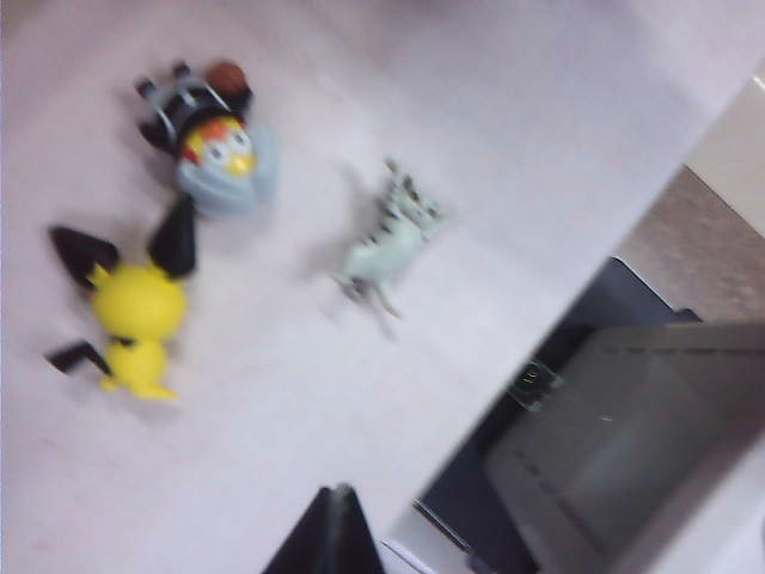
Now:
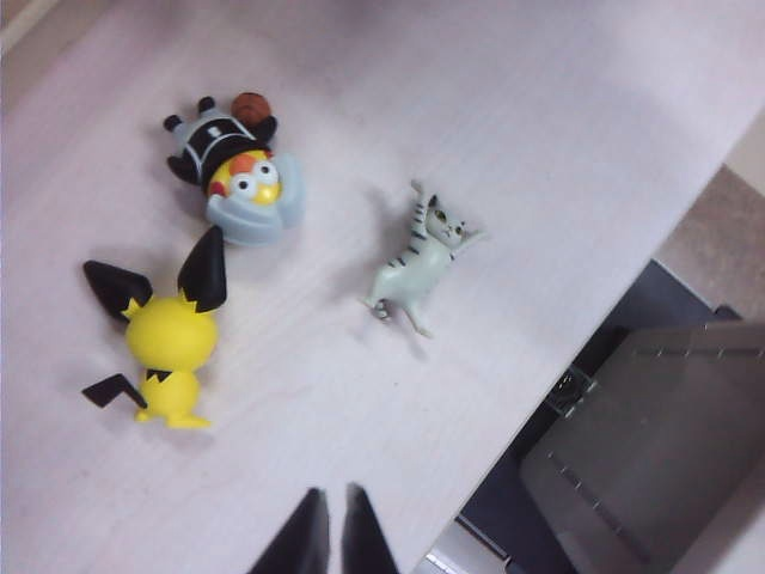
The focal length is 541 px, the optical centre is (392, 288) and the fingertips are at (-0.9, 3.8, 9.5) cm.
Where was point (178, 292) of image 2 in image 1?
[147, 261]
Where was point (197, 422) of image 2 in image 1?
[164, 393]
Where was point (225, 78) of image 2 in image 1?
[202, 46]
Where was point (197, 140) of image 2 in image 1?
[170, 107]
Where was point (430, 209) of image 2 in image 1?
[404, 189]
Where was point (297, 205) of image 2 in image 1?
[270, 178]
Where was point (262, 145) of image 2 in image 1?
[237, 115]
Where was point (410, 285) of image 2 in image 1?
[382, 264]
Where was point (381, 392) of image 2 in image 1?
[350, 371]
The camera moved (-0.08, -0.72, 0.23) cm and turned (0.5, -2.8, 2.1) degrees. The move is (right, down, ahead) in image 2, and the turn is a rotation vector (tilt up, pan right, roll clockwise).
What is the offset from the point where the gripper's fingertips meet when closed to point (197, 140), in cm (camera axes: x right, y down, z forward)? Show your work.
Match in image 1: (170, 107)
Lens distortion: small
Without the rotation = (170, 107) rotated by (-0.5, 2.8, -2.1) degrees = (195, 123)
Parallax in y = 123 - 140 = -17 px
Pixels from centre = 123 - 288 = -165 px
Depth = (focal length * move down - pixels from centre * move ahead) / parallax = (541 * (-0.72) - (-165) * 0.23) / (-17) = (-389.52 - (-37.95)) / (-17) = -351.57 / (-17) = 20.7 cm
Right of the camera = (x - centre x) * depth / focal length = (197 - 392) * 20.7 / 541 = -7.5 cm
Down from the camera = (y - centre y) * depth / focal length = (140 - 288) * 20.7 / 541 = -5.7 cm
From the fingertips = (right, down, depth) - fingertips = (-7.5, -5.7, 20.7) - (-0.9, 3.8, 9.5) = (-6.6, -9.5, 11.2) cm
Between the fingers? no
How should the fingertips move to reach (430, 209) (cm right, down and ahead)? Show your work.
Match in image 1: (404, 189)
Lens distortion: small
Without the rotation = (404, 189) rotated by (-0.5, 2.8, -2.1) degrees = (427, 193)
Parallax in y = 193 - 209 = -16 px
Pixels from centre = 193 - 288 = -95 px
Depth = (focal length * move down - pixels from centre * move ahead) / parallax = (541 * (-0.72) - (-95) * 0.23) / (-16) = (-389.52 - (-21.85)) / (-16) = -367.67 / (-16) = 23.0 cm
Right of the camera = (x - centre x) * depth / focal length = (430 - 392) * 23.0 / 541 = 1.6 cm
Down from the camera = (y - centre y) * depth / focal length = (209 - 288) * 23.0 / 541 = -3.4 cm
From the fingertips = (right, down, depth) - fingertips = (1.6, -3.4, 23.0) - (-0.9, 3.8, 9.5) = (2.5, -7.2, 13.5) cm
Between the fingers? no
